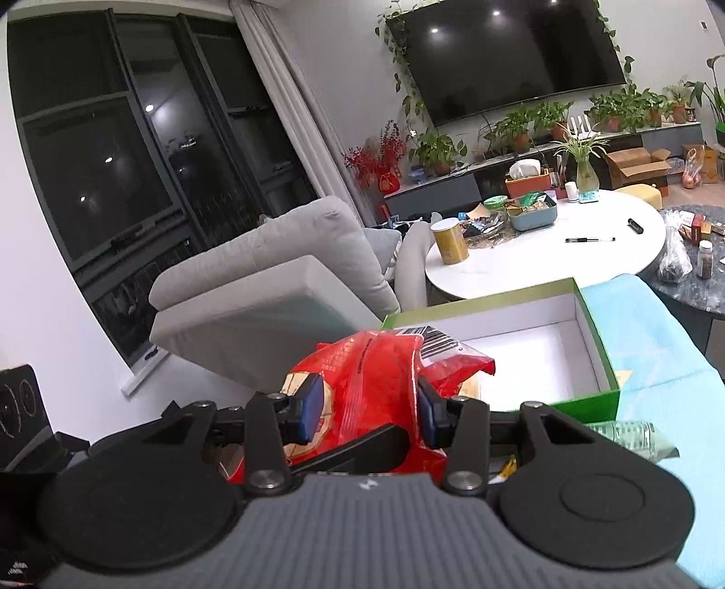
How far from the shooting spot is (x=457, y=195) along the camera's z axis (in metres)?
2.260

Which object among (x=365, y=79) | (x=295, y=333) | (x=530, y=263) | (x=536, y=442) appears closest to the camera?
(x=536, y=442)

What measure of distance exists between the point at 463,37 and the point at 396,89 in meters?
0.666

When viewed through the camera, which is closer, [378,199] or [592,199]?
[592,199]

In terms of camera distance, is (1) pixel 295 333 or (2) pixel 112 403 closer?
(1) pixel 295 333

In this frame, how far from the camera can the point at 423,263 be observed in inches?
39.66

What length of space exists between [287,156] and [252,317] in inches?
80.16

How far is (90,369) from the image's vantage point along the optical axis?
0.780m

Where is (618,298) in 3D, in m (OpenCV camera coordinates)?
(0.372, -0.004, 0.396)

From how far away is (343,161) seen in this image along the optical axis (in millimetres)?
2416

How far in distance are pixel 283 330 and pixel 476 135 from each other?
2.220m

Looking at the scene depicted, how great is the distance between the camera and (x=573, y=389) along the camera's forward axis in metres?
0.317

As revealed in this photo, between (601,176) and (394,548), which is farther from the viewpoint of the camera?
(601,176)

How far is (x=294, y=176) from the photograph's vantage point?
230.9cm

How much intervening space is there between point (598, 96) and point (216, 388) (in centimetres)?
299.6

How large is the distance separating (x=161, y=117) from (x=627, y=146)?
9.609 ft

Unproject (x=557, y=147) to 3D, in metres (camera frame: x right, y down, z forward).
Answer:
(1.315, -1.060, 1.869)

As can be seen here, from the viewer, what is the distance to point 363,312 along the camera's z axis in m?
0.699

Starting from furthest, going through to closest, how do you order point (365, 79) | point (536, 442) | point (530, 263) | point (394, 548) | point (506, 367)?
point (365, 79)
point (530, 263)
point (506, 367)
point (536, 442)
point (394, 548)

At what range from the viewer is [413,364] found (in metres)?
0.133

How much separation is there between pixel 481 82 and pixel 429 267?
1827 mm

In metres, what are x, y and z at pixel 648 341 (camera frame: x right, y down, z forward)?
(0.349, 0.050, 0.306)

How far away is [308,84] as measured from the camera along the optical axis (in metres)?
2.229
